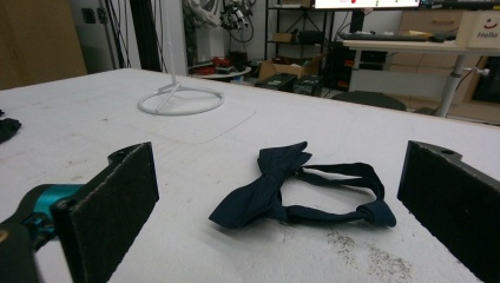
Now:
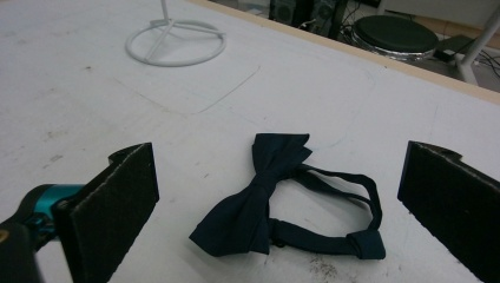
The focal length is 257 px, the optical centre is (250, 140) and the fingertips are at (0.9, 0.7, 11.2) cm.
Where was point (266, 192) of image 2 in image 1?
[275, 178]
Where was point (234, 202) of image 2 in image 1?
[246, 190]
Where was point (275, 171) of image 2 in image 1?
[281, 167]
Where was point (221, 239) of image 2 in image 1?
[238, 216]
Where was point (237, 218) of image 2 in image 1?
[251, 200]
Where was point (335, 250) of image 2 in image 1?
[348, 217]
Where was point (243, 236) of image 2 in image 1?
[258, 210]
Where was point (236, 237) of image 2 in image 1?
[252, 212]
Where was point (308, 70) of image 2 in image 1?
[298, 111]
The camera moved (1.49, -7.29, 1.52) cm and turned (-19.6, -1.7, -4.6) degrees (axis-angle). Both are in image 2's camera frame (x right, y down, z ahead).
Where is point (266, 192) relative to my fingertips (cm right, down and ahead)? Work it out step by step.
Same point in image 1: (275, 178)
Lens distortion: small
With the camera's turn undone = (275, 178) rotated by (19.6, 1.7, 4.6) degrees = (283, 91)
Disparity in y = 91 - 192 = -101 px
Pixels from centre = 91 - 140 = -49 px
Depth = (focal length * move down - pixels from centre * move ahead) / disparity = (257 * (-7.29) - (-49) * 1.52) / (-101) = (-1873.53 - (-74.48)) / (-101) = -1799.05 / (-101) = 17.8 cm
Right of the camera = (x - centre x) * depth / focal length = (266 - 250) * 17.8 / 257 = 1.1 cm
Down from the camera = (y - centre y) * depth / focal length = (192 - 140) * 17.8 / 257 = 3.6 cm
From the fingertips = (right, down, depth) - fingertips = (1.1, 3.6, 17.8) - (0.9, 0.7, 11.2) = (0.2, 2.9, 6.6) cm
If I closed now, would that point be between the fingertips? no
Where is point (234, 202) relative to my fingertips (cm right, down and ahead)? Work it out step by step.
Same point in image 1: (246, 190)
Lens distortion: small
With the camera's turn undone = (246, 190) rotated by (19.6, 1.7, 4.6) degrees = (253, 101)
Disparity in y = 101 - 202 = -101 px
Pixels from centre = 101 - 140 = -39 px
Depth = (focal length * move down - pixels from centre * move ahead) / disparity = (257 * (-7.29) - (-39) * 1.52) / (-101) = (-1873.53 - (-59.28)) / (-101) = -1814.25 / (-101) = 18.0 cm
Right of the camera = (x - centre x) * depth / focal length = (234 - 250) * 18.0 / 257 = -1.1 cm
Down from the camera = (y - centre y) * depth / focal length = (202 - 140) * 18.0 / 257 = 4.3 cm
From the fingertips = (right, down, depth) - fingertips = (-1.1, 4.3, 18.0) - (0.9, 0.7, 11.2) = (-2.0, 3.6, 6.8) cm
If I closed now, would that point be between the fingertips? no
